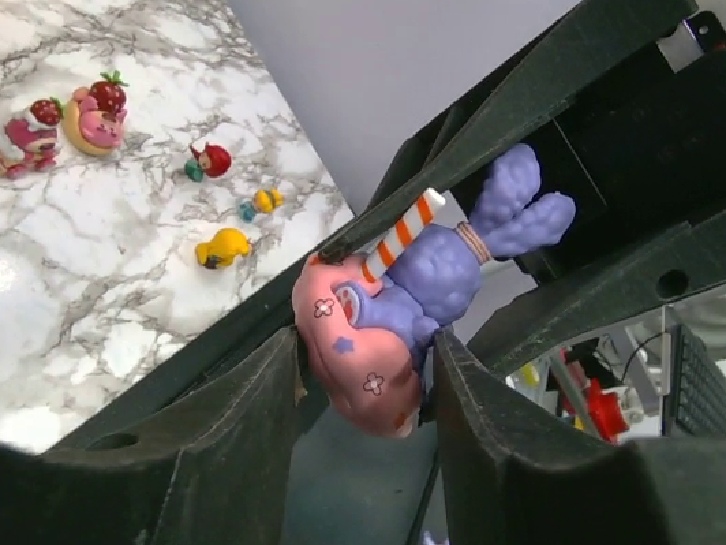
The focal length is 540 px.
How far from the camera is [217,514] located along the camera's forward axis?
0.235 feet

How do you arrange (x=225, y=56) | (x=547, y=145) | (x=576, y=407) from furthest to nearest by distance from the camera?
(x=576, y=407) → (x=225, y=56) → (x=547, y=145)

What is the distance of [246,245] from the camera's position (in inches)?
22.60

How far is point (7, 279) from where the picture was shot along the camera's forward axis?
42.6 cm

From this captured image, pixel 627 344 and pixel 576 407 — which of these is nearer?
pixel 627 344

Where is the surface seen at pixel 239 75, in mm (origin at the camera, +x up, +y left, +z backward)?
(282, 177, -772)

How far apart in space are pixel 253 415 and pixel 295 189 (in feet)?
2.32

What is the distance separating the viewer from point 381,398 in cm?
13.5

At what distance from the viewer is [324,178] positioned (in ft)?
2.79

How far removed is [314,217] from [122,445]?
2.373 ft

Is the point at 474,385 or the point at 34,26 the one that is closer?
the point at 474,385

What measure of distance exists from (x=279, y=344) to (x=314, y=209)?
2.227 ft

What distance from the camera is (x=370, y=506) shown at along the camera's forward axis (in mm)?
644

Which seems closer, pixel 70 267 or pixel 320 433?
pixel 70 267

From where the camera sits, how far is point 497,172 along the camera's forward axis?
0.16 metres

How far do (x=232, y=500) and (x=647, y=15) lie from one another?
6.00 inches

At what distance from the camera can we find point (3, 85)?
1.589 feet

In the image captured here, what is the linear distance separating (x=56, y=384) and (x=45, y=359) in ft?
0.07

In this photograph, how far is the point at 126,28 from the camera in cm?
63.1

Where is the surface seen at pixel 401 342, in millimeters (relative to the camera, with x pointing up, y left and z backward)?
(-18, -10, -138)

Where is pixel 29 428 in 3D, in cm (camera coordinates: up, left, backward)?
(-11.4, 24.5, -40.0)

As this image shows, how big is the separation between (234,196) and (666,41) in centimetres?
57.2

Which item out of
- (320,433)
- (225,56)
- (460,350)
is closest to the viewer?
(460,350)
